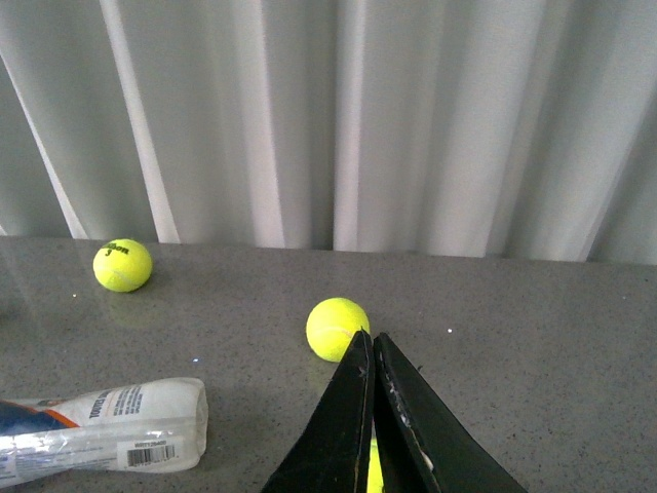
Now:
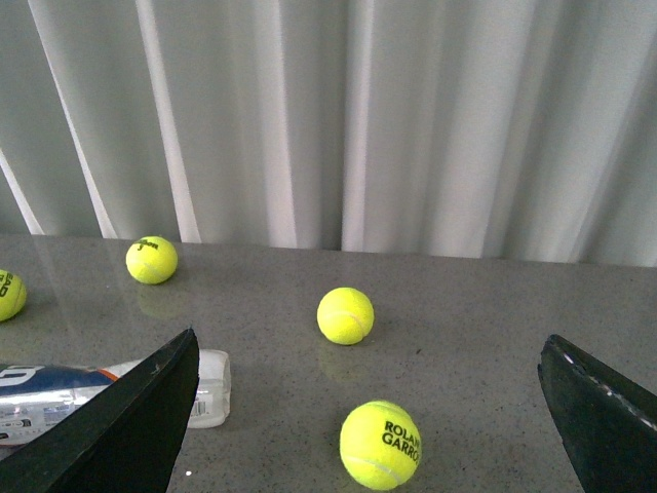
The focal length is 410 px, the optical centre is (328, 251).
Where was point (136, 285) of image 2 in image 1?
[105, 293]
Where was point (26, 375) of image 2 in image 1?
out of view
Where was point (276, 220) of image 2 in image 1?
[262, 218]
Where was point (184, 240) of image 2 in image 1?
[161, 241]
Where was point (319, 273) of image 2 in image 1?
[309, 277]
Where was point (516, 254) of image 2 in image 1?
[522, 252]
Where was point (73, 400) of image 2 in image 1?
[14, 449]
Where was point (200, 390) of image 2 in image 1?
[168, 432]
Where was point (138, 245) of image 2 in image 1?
[105, 250]
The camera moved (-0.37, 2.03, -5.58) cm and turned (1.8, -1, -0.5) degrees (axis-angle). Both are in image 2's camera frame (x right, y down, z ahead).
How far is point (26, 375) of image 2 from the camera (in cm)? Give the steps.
In image 1: out of view, so can't triangulate
Depth by eye ≈ 34.8 cm
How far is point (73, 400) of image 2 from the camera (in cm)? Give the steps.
In image 1: (14, 449)
Lens distortion: small
Corrected for the turn = (14, 449) rotated by (-1.8, 1, 0.5) degrees = (19, 460)
Parallax in y = 460 - 400 = 60 px
Pixels from centre = 460 - 251 = 209 px
Depth = (focal length · move down - pixels from centre · move ahead) / parallax = (410 · 2.03 - 209 · (-5.58)) / 60 = (832.3 - (-1166.22)) / 60 = 1998.52 / 60 = 33.3 cm
